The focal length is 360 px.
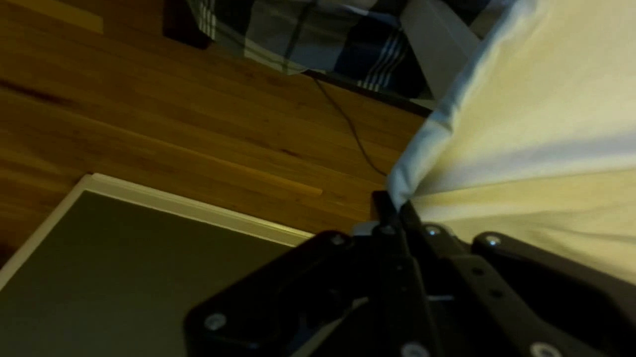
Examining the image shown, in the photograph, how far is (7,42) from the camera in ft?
4.09

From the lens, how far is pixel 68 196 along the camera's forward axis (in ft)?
5.22

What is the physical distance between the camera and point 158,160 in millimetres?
1556

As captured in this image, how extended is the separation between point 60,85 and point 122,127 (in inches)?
9.66

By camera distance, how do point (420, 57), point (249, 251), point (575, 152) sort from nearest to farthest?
point (575, 152) < point (420, 57) < point (249, 251)

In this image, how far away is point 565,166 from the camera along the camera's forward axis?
18.8 centimetres

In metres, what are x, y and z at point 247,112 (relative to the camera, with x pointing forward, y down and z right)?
(1.390, -0.257, -0.279)

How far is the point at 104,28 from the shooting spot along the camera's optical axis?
1207 mm

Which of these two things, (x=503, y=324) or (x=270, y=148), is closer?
(x=503, y=324)

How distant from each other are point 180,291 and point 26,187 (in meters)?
0.93

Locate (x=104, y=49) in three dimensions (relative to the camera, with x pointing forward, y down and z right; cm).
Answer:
(125.4, -44.9, -74.4)

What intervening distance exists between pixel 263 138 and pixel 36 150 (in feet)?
3.18

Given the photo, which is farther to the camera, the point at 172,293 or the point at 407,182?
the point at 172,293

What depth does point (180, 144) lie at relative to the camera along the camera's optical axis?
58.90 inches

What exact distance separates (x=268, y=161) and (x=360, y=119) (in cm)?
43.1

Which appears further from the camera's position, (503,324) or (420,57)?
(420,57)

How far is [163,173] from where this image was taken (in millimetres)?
1598

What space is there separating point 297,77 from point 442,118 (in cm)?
120.5

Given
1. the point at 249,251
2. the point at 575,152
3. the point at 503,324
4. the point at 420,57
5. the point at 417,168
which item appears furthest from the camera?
the point at 249,251

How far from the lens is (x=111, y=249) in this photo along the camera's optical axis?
1.47 metres

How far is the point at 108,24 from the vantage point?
1197 millimetres

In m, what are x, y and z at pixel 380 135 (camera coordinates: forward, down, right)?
(1.435, -0.177, 0.234)

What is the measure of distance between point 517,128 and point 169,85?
136.1 centimetres
